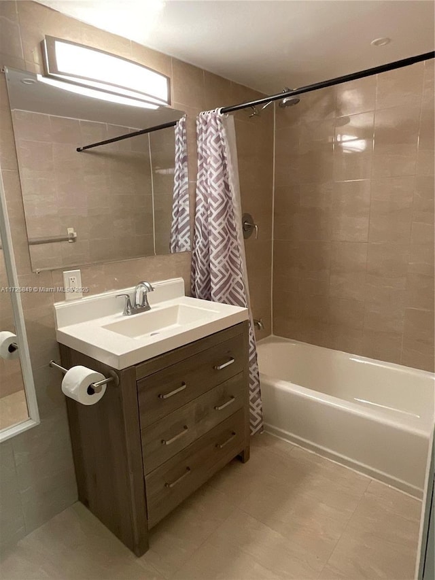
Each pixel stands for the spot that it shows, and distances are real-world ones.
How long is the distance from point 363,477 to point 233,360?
3.11 ft

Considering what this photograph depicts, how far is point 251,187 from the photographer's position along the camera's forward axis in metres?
2.60

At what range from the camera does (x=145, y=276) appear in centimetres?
195

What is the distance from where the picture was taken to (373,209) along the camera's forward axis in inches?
92.4

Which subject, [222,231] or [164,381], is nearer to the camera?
[164,381]

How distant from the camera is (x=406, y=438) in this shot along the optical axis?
67.7 inches

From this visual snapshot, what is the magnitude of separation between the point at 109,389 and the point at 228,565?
2.85 feet

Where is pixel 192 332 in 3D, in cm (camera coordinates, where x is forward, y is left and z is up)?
(153, 11, -18)

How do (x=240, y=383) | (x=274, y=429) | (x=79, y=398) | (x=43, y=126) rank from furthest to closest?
(x=274, y=429)
(x=240, y=383)
(x=43, y=126)
(x=79, y=398)

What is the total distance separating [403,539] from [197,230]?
179 centimetres

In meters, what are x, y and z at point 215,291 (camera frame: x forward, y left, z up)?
(2.06, 0.01, -0.01)

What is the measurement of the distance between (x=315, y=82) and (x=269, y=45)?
677 millimetres

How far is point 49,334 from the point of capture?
1.60 m

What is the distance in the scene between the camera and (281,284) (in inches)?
114

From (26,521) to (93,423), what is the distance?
0.57m

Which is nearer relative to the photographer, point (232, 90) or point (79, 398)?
point (79, 398)

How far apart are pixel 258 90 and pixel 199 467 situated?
2.40 m

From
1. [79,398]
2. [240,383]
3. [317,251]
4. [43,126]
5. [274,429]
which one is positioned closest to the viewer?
[79,398]

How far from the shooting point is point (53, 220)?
5.12ft

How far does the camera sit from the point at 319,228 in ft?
8.55

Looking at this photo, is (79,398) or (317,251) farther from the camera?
(317,251)

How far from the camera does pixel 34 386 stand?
158 centimetres

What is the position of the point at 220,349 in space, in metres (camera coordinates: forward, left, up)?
(1.70, -0.01, -0.28)
